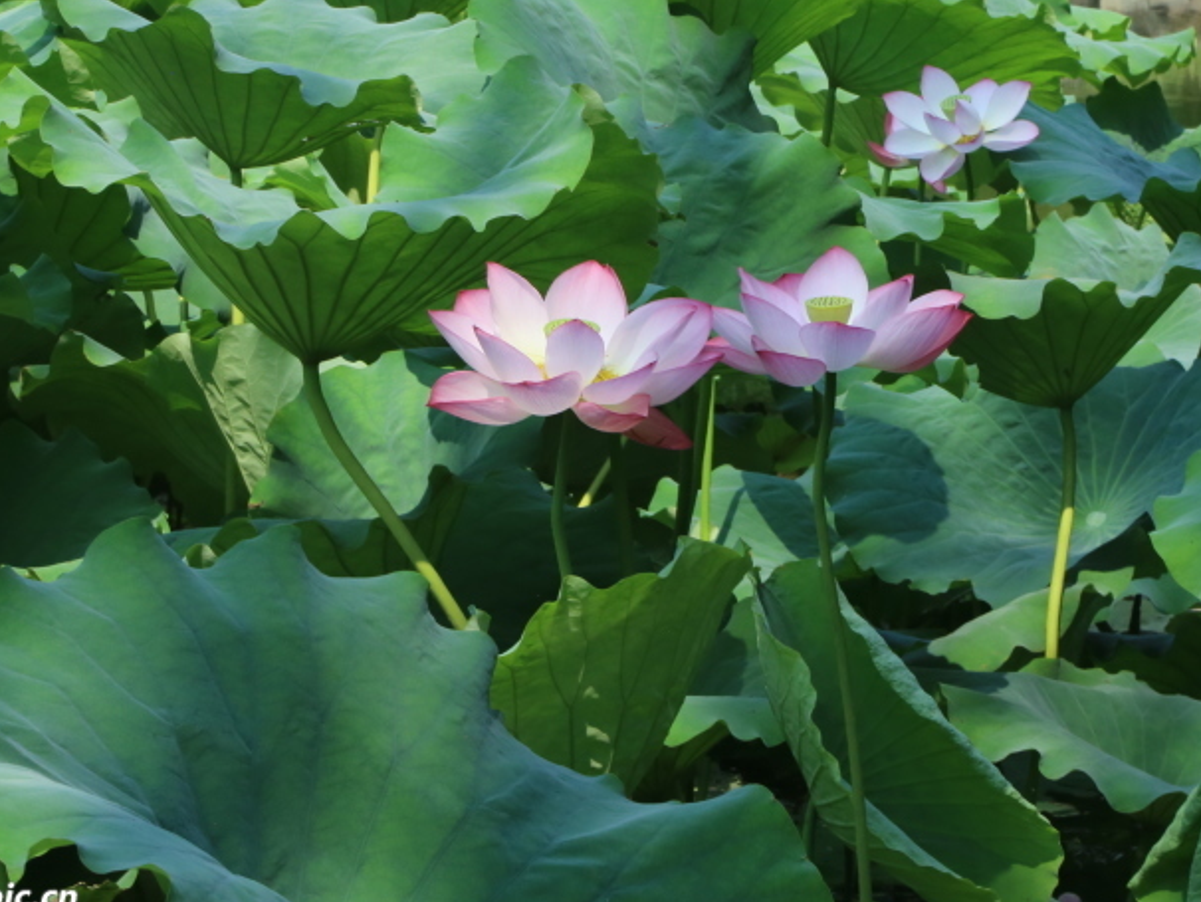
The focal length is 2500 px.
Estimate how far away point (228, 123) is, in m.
2.138
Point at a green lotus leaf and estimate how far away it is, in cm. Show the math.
Pixel: (415, 223)
Edge pixels: (56, 173), (653, 197)
Size in pixels = √((653 - 56)² + (197 - 173)²) = 597 px
Actual size ≈ 44.8 cm
Depth = focal length · actual size / size in pixels = 2500 · 44.8 / 597 = 187.6 cm
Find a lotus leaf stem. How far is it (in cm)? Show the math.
Pixel: (379, 498)
Edge pixels: (302, 359), (464, 629)
Size in pixels = √((464 - 302)² + (629 - 359)²) = 315 px
Actual size ≈ 22.8 cm
Depth = focal length · actual size / size in pixels = 2500 · 22.8 / 315 = 181.0 cm
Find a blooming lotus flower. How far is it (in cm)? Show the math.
Pixel: (573, 353)
Edge pixels: (442, 338), (720, 357)
Size in pixels = √((720 - 442)² + (357 - 338)²) = 279 px
Actual size ≈ 19.0 cm
Depth = focal length · actual size / size in pixels = 2500 · 19.0 / 279 = 170.3 cm
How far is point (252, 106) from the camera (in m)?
2.105
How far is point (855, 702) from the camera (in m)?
1.758
